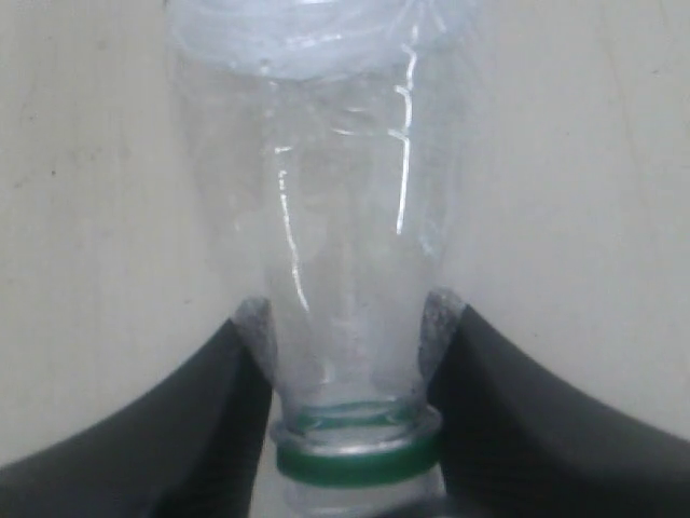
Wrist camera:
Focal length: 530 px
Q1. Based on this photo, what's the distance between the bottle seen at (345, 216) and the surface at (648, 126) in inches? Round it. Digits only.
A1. 3

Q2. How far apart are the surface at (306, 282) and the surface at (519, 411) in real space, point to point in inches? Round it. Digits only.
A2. 3

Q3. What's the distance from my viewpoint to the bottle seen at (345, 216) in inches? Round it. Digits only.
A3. 5

